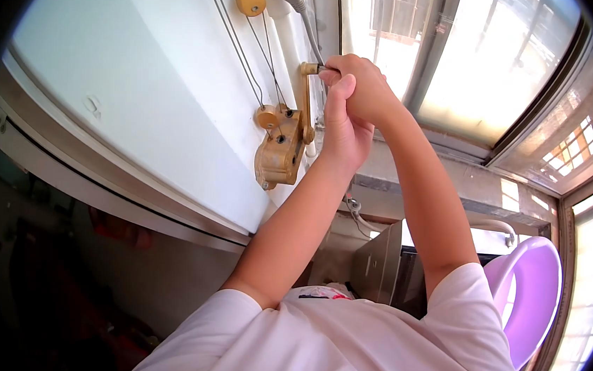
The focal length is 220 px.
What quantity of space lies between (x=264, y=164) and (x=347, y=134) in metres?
0.11

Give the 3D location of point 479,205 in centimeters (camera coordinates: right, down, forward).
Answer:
(59.5, 6.3, 51.2)

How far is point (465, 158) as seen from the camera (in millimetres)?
519

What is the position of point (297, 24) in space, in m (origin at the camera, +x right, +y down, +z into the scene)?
(-0.001, -0.292, 0.312)

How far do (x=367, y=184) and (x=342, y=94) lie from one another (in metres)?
0.43

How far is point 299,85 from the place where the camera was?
0.952 feet

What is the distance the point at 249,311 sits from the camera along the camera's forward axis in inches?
8.56

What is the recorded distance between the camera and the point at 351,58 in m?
0.21

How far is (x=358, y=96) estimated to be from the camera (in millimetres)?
214

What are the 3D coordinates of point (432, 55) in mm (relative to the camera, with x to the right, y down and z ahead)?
(267, -261, 307)

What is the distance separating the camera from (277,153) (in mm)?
277

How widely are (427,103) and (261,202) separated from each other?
499 mm

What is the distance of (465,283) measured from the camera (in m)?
0.17

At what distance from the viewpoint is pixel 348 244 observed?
4.362ft

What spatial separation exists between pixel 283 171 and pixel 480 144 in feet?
1.95

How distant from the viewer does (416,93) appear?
0.41 m
